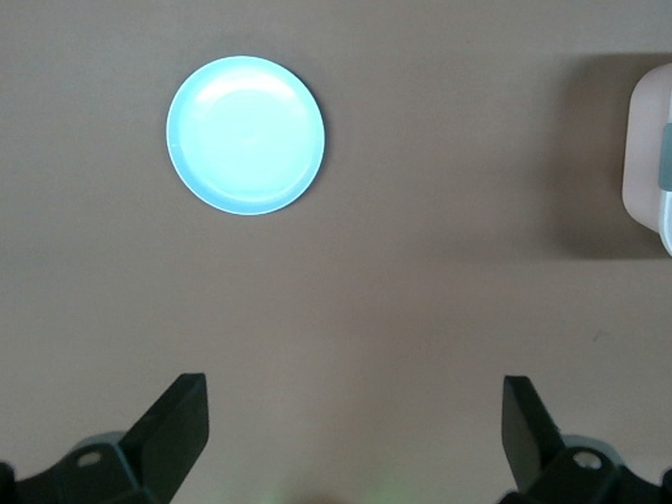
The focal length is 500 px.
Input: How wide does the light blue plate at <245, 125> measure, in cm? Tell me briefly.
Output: Best guess: 18.4 cm.
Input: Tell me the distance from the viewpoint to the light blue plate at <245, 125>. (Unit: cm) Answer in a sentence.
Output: Its depth is about 59.7 cm.
